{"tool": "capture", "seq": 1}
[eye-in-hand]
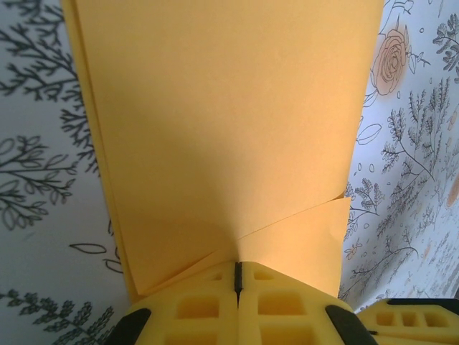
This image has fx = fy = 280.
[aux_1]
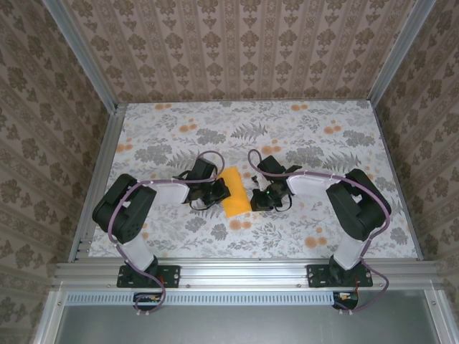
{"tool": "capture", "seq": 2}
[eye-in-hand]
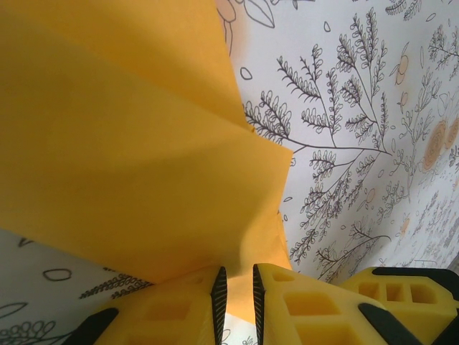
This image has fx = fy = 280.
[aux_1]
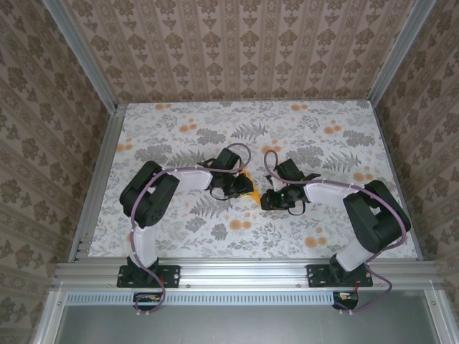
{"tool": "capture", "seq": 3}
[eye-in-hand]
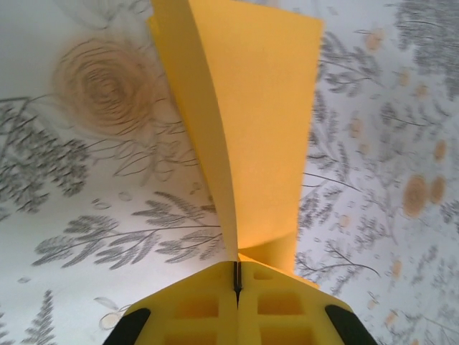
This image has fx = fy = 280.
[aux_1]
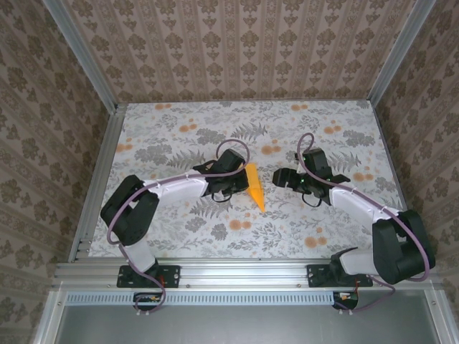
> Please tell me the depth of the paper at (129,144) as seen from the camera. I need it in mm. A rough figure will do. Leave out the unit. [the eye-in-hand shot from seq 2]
59
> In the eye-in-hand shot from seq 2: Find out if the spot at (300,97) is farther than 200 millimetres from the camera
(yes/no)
no
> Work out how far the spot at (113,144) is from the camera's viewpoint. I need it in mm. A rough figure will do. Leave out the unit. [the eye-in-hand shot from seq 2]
57
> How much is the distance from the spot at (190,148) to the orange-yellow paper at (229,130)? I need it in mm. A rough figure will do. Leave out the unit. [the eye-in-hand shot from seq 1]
13
